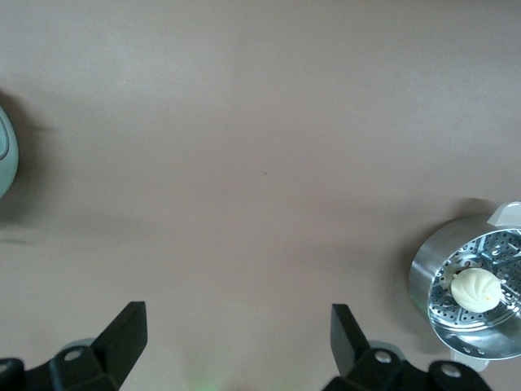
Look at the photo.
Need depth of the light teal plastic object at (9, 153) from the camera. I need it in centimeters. ~50.4 centimeters
